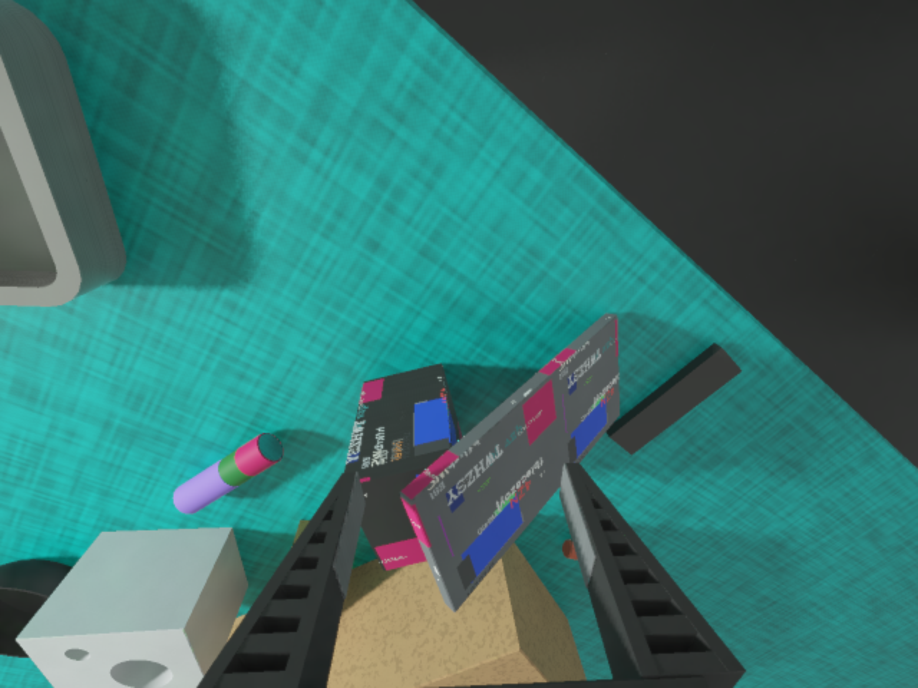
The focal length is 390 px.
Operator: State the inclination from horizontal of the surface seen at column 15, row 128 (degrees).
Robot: 0
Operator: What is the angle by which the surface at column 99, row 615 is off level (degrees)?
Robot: 90
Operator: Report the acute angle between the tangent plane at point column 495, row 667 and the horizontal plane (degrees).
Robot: 1
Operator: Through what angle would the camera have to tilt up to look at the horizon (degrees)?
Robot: 62
